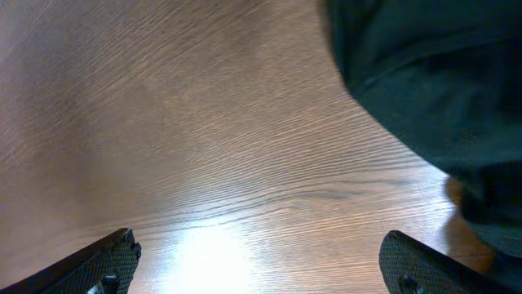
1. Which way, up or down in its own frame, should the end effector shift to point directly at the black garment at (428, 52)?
up
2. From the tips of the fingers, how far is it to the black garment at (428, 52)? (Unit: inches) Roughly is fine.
6 in
